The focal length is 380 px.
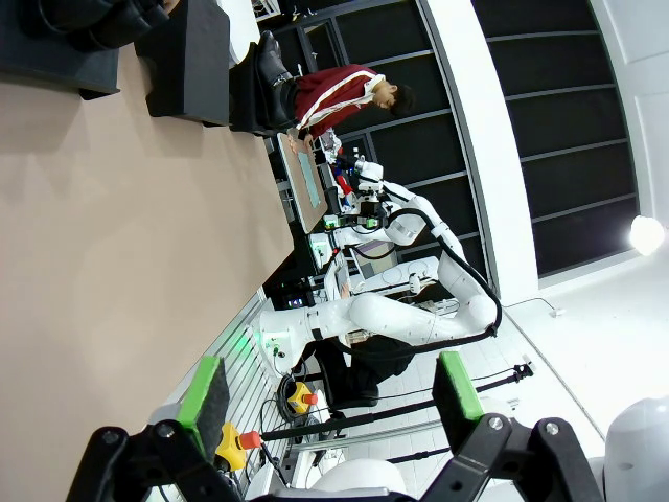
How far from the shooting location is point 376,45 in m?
4.170

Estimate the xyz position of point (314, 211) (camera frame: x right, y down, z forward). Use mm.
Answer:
(-128, -302, 2515)

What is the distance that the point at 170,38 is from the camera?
502 millimetres

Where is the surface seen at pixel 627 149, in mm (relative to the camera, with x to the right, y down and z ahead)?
(3744, -1373, 3642)

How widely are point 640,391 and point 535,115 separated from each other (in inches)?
127.00

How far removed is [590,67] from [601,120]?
689 millimetres

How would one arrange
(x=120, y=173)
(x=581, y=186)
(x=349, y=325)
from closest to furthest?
(x=120, y=173), (x=349, y=325), (x=581, y=186)

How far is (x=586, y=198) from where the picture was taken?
3919 millimetres

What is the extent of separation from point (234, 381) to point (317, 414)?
1.612ft

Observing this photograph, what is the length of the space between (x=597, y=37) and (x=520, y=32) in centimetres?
113.7

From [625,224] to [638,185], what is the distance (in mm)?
541

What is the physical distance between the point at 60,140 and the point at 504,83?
4.570 meters

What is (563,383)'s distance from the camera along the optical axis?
2510 mm

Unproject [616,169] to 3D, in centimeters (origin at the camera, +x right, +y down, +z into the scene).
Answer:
(356.6, -109.7, 374.9)

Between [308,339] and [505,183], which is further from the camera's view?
[505,183]

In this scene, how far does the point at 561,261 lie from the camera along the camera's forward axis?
4.152 metres

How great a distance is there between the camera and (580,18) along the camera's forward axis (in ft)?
10.935

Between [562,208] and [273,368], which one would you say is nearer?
[273,368]

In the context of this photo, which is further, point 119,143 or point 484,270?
point 484,270

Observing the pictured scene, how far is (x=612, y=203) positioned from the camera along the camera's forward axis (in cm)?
385.8

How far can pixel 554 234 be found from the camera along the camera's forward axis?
161.43 inches

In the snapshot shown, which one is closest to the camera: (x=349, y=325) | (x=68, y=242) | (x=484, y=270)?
(x=68, y=242)

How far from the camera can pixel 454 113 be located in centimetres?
422.1
